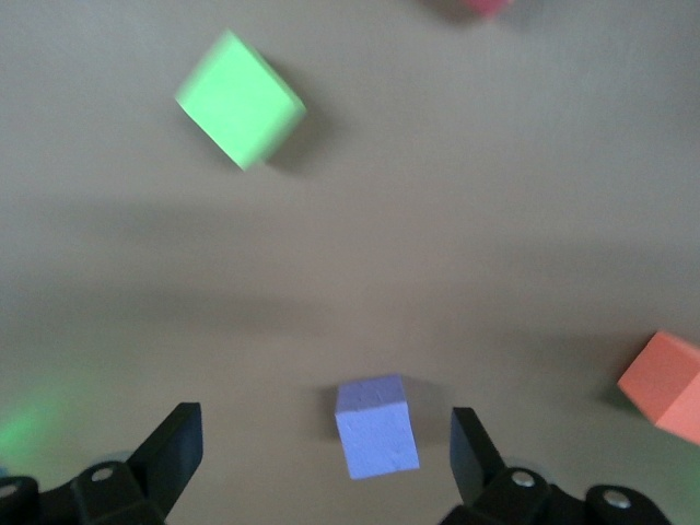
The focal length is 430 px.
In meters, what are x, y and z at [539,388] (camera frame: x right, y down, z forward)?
(0.178, 0.116, 0.402)

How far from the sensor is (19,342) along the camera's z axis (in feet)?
1.361

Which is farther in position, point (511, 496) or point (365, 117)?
point (365, 117)

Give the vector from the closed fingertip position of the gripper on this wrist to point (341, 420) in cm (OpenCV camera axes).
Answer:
(0.1, 6.2, 17.9)

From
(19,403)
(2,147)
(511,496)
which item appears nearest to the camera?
(511,496)

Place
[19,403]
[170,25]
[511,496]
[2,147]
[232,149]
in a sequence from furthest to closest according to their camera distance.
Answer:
[19,403] → [2,147] → [170,25] → [232,149] → [511,496]

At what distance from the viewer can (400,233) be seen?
0.365 meters

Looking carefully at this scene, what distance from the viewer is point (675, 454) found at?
1.360 ft

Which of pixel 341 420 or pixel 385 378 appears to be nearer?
pixel 341 420

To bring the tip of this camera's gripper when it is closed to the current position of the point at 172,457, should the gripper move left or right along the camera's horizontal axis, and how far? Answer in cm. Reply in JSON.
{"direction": "left", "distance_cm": 4.4}

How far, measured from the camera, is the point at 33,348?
1.363 ft

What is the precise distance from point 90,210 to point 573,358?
18.01 inches

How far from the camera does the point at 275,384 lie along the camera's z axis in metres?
0.414

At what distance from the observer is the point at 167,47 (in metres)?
0.329

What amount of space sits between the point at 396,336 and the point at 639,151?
25.2 centimetres

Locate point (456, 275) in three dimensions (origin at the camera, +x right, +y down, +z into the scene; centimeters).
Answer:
(9.1, 0.7, 37.4)

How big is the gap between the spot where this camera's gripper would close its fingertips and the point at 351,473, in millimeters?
215

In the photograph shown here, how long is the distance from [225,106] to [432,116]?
159mm

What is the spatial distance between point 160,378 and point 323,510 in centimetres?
22.4

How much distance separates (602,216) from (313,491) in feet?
1.283

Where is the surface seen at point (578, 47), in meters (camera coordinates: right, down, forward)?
(0.169, -0.166, 0.317)

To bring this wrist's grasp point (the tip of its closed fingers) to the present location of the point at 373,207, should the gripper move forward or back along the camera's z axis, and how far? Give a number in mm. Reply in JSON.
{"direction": "forward", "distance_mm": 195}

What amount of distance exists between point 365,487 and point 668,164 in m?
0.412

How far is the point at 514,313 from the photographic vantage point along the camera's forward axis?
382 millimetres

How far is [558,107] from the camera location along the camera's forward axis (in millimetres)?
330

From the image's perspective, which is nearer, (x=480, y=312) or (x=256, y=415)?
(x=480, y=312)

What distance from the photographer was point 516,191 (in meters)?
0.350
